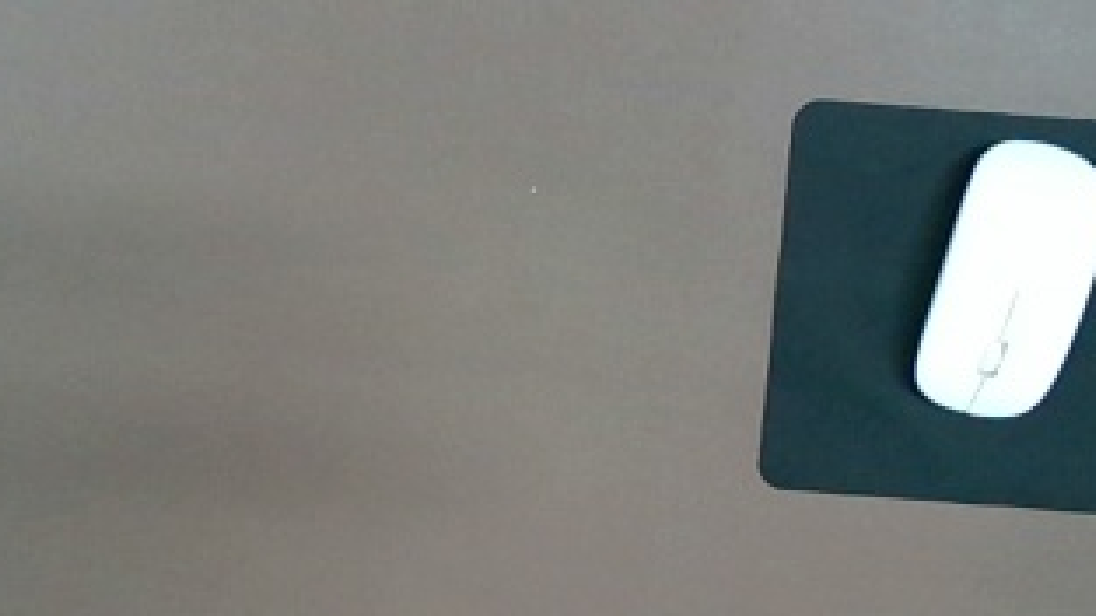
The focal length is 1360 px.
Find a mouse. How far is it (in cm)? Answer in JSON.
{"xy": [1020, 264], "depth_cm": 53.4}
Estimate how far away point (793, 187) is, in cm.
55.2
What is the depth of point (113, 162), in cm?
56.1
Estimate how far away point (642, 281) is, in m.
0.561
